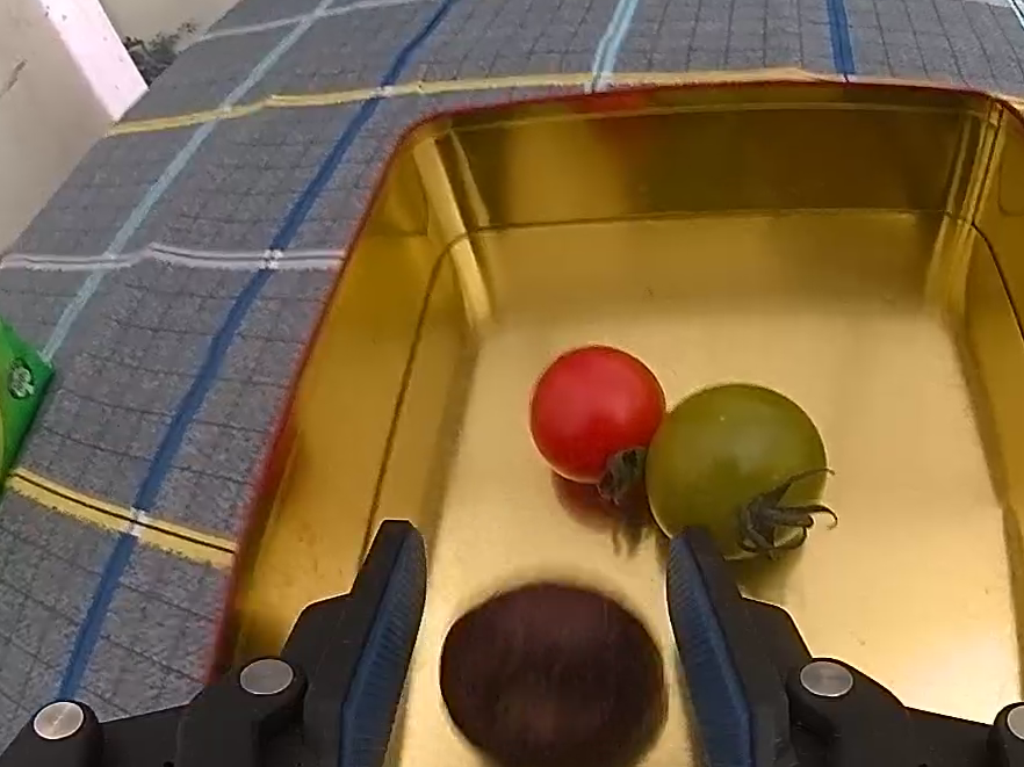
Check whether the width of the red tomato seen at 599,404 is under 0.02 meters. no
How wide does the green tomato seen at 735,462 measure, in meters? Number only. 0.037
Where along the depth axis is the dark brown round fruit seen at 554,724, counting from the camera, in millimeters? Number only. 115
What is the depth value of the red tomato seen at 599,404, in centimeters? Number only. 15.3
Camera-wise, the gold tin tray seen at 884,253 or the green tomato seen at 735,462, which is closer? green tomato
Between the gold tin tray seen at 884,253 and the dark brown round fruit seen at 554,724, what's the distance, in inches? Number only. 6.3
